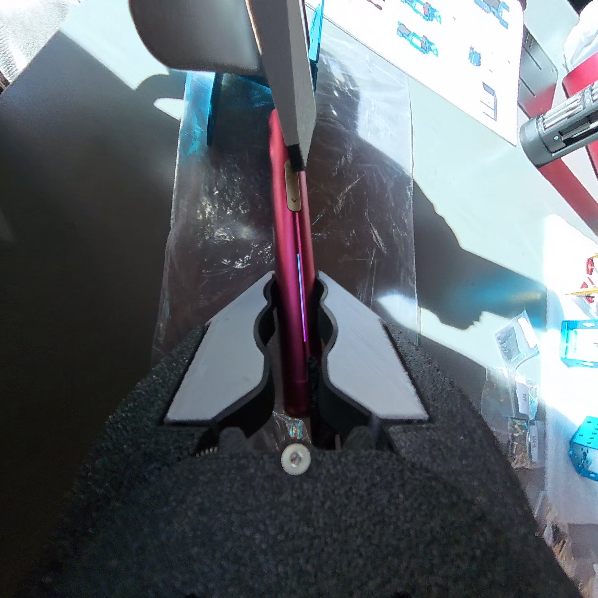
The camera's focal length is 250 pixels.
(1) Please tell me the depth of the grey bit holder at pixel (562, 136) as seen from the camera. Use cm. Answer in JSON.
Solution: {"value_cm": 26.6}
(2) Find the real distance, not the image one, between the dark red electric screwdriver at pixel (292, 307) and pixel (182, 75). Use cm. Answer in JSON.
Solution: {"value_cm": 15.7}
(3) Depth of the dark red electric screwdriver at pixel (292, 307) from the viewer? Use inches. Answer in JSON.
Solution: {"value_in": 4.5}
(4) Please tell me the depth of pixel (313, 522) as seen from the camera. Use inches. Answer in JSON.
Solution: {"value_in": 1.7}
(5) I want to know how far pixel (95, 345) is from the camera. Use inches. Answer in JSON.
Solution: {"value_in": 4.6}
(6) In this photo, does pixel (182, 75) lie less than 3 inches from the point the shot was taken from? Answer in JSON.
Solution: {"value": false}
